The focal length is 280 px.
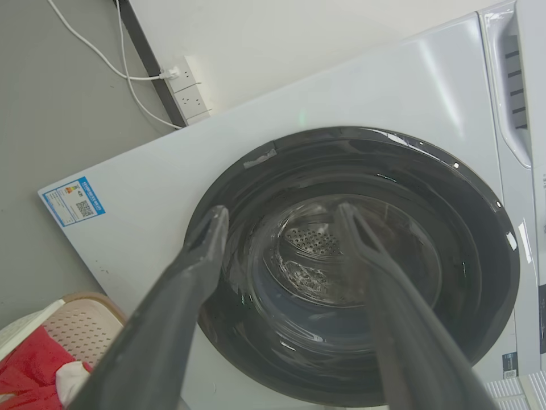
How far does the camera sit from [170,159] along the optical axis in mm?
455

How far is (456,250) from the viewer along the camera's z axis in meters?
0.38

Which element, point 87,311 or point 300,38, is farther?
point 300,38

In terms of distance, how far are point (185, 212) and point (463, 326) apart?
0.48 m

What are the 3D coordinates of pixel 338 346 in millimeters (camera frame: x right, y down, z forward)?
(123, 264, 521)

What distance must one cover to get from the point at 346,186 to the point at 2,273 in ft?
1.88

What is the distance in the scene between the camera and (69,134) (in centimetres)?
65.5

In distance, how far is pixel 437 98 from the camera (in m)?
0.34

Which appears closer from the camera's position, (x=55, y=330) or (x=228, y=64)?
(x=55, y=330)

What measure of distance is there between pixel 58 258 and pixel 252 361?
1.386 ft

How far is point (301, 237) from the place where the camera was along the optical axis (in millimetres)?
493

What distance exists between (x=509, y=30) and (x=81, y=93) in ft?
2.90

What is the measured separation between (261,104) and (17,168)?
0.49 m

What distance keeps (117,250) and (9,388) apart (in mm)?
247

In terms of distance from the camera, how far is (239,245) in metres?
0.46

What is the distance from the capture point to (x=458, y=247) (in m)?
0.38

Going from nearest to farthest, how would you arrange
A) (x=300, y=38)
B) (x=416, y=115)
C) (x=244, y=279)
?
(x=416, y=115), (x=244, y=279), (x=300, y=38)

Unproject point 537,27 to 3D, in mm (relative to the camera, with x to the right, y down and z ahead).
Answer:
(309, -208, 288)

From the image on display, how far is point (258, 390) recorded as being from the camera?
60.0 cm

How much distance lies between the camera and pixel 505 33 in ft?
0.99

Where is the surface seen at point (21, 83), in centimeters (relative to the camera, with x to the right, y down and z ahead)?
(-52.8, -25.4, 58.4)

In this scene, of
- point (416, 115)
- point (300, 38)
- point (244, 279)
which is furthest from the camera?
point (300, 38)

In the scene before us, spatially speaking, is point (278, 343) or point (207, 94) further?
point (207, 94)
